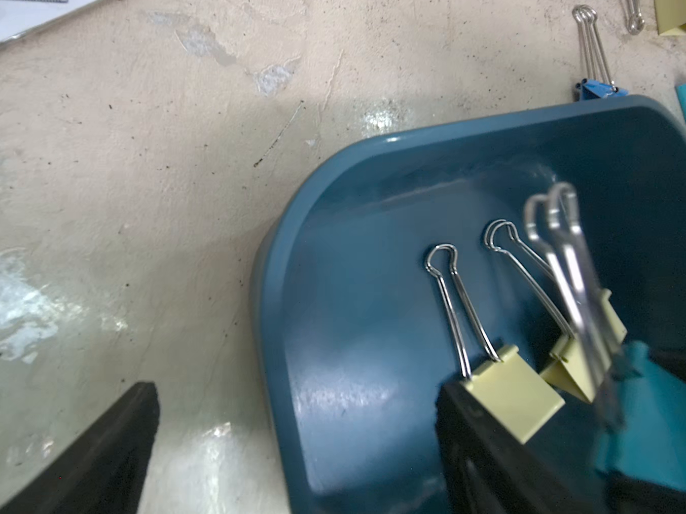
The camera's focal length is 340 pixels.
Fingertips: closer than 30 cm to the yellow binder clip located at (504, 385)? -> yes
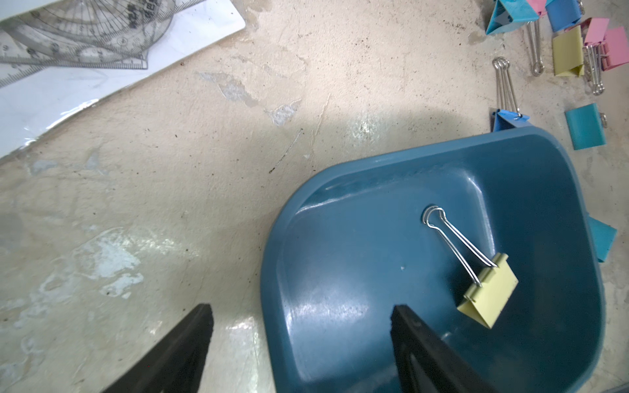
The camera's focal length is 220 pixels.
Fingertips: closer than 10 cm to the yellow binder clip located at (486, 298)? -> no
